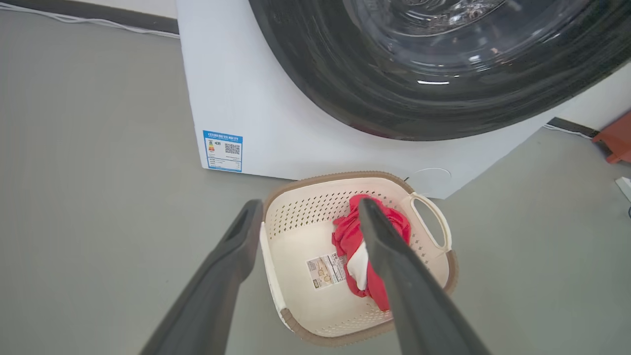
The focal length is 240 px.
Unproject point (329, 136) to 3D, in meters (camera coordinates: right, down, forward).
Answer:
(0.028, -0.059, 0.415)

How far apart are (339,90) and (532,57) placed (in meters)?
0.244

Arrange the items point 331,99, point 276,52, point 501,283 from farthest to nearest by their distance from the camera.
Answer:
point 501,283 > point 331,99 > point 276,52

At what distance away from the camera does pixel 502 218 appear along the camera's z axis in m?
0.656

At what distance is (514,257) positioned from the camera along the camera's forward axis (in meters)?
0.589

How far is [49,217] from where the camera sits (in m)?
0.389

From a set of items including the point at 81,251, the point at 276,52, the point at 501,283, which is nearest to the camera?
the point at 276,52

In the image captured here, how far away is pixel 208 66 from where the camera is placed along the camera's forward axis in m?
0.309

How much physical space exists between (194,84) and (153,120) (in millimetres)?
312

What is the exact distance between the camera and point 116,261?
38.0 centimetres

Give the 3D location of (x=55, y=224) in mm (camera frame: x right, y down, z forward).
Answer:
(-445, 94, 387)

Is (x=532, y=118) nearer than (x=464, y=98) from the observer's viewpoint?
No

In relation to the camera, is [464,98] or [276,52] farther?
[464,98]

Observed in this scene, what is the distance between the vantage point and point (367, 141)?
0.426 metres

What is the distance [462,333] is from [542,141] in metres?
1.316

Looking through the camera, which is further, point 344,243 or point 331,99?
point 344,243

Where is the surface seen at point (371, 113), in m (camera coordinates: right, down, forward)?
(0.081, -0.079, 0.333)

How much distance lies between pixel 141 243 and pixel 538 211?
104.7 cm

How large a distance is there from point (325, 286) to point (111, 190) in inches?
17.45

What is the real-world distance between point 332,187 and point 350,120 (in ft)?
0.423

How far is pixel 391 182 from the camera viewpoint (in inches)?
17.49

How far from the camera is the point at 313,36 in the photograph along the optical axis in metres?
0.259

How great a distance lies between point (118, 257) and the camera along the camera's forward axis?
15.14 inches
